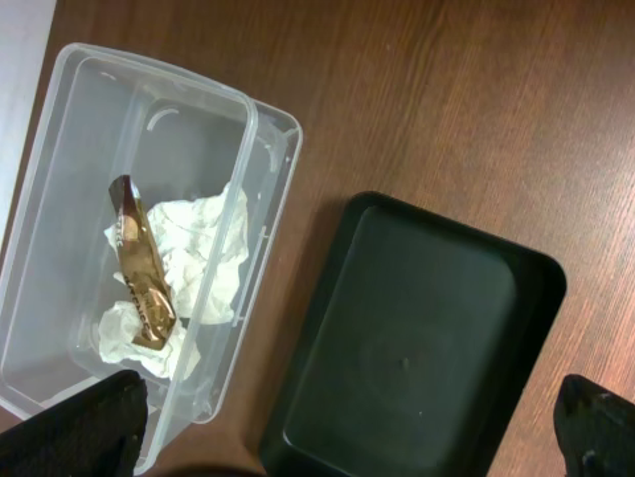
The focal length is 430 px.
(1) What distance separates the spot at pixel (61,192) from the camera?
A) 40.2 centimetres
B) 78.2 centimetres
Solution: A) 40.2 centimetres
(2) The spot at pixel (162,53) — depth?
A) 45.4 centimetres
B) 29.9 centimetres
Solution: A) 45.4 centimetres
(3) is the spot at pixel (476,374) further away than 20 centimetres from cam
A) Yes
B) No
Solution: A) Yes
